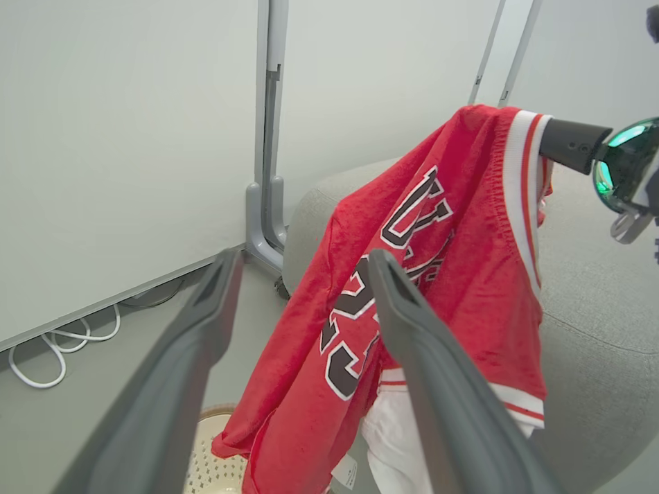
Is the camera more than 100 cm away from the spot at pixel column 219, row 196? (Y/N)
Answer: N
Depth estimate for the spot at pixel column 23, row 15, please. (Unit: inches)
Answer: 15 in
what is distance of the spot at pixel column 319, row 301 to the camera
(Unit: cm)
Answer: 28 cm
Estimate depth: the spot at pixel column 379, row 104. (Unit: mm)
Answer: 1025 mm
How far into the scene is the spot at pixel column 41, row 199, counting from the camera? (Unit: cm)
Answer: 49 cm
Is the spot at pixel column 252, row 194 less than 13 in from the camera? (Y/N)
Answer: N
